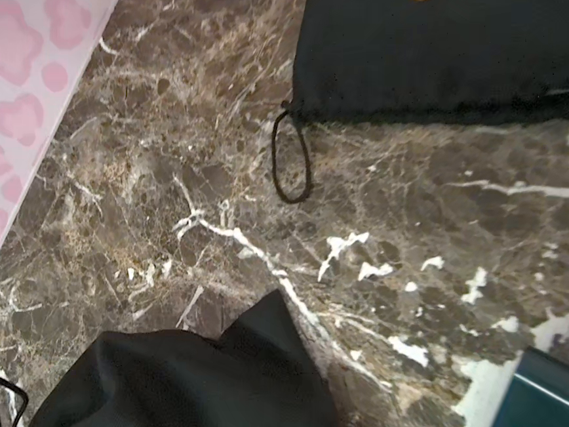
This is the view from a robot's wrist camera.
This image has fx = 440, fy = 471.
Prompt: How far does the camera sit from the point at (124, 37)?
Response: 46.3 centimeters

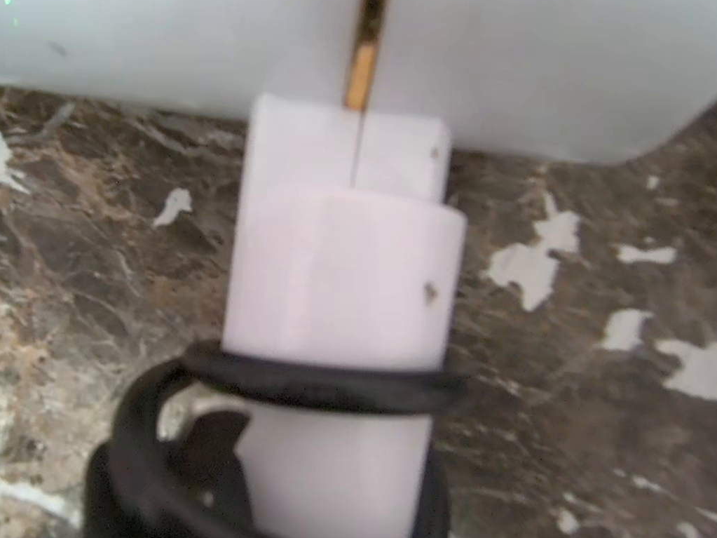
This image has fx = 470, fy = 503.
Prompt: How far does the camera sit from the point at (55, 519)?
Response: 9.8 centimeters

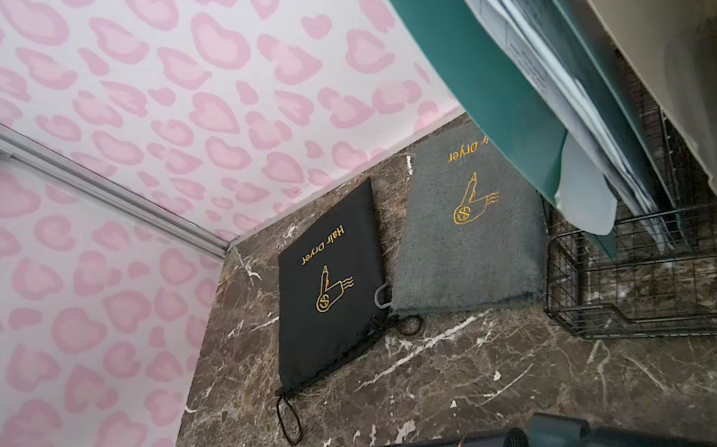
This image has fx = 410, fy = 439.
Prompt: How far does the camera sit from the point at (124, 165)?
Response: 80.7 centimeters

